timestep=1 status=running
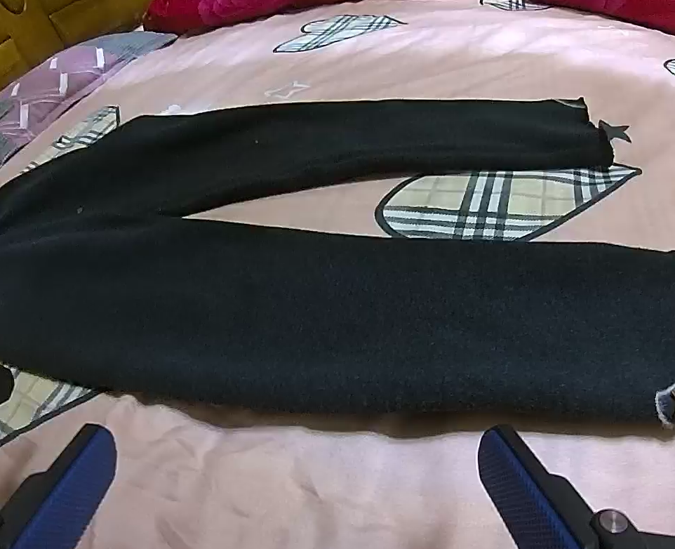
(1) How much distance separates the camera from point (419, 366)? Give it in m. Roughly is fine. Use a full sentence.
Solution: Point (419, 366) lies at roughly 0.18 m from the camera.
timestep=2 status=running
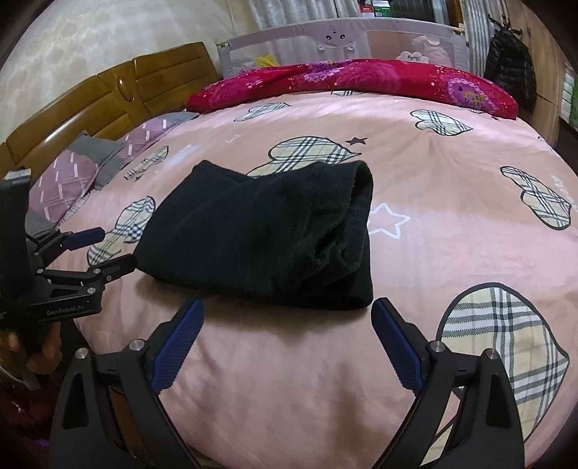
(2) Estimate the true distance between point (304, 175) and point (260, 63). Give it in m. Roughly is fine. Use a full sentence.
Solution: In the real scene, point (304, 175) and point (260, 63) are separated by 1.80 m, point to point.
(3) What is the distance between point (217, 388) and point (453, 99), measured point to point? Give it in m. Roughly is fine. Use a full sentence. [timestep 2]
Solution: The real-world distance between point (217, 388) and point (453, 99) is approximately 0.97 m.
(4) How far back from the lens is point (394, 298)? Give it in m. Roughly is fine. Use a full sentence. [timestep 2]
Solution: From the lens, point (394, 298) is about 0.17 m away.
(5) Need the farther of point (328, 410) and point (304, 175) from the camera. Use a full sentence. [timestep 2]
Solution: Of the two, point (328, 410) and point (304, 175), the farther is point (304, 175).
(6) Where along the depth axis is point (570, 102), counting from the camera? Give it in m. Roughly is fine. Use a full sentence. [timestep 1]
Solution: Seen from the camera, point (570, 102) lies at a depth of 0.32 m.
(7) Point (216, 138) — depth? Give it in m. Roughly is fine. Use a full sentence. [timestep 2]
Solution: The depth of point (216, 138) is 0.58 m.
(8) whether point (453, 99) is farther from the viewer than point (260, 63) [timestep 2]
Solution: No
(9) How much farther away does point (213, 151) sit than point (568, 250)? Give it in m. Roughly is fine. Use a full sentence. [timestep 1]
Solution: The difference in camera distance, point (213, 151) minus point (568, 250), is 0.16 m.
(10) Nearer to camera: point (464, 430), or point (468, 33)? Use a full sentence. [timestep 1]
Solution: Looking at point (464, 430) and point (468, 33), what sits nearer the lens is point (464, 430).
